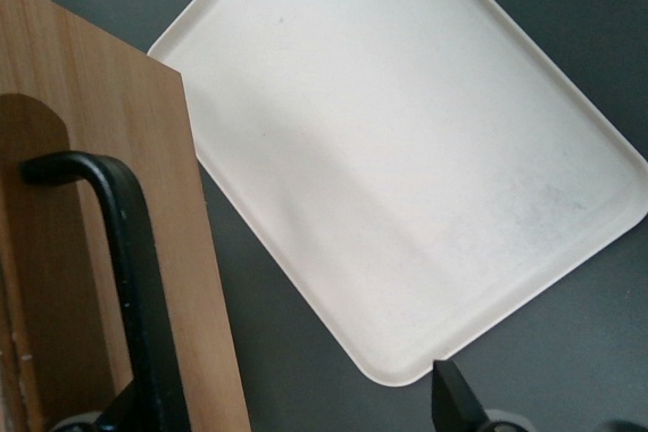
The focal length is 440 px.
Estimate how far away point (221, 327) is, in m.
0.223
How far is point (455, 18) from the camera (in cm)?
34.8
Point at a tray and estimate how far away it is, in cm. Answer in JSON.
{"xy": [420, 167], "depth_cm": 36.1}
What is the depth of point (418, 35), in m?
0.356
